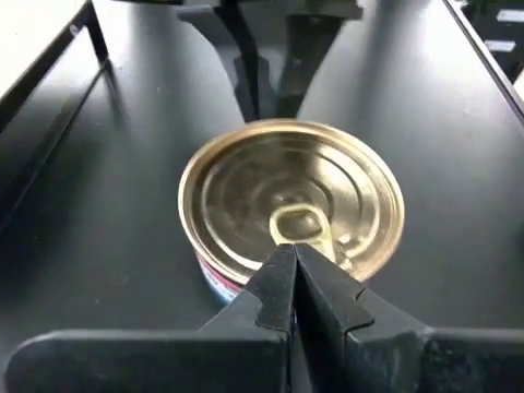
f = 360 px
1. fingertips—the gold-lid can near (x=293, y=202) distance?
A) 46 mm B) 32 mm
B
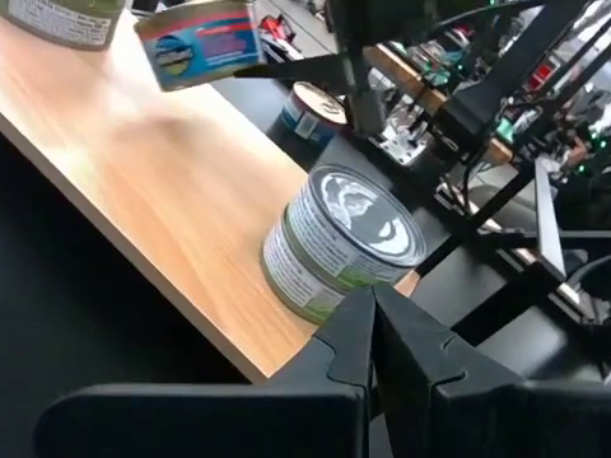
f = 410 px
2. fingertips—the blue-and-red salmon tin near (x=201, y=45) distance?
A) 238 mm B) 1215 mm C) 706 mm D) 410 mm
A
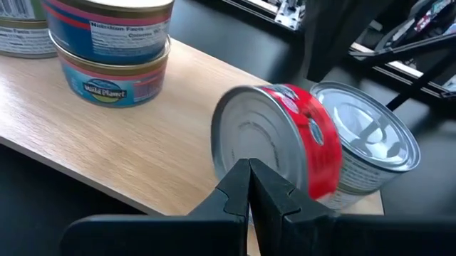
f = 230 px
3. fingertips—the red tin near (x=306, y=135) distance?
A) 65 mm B) 30 mm
B
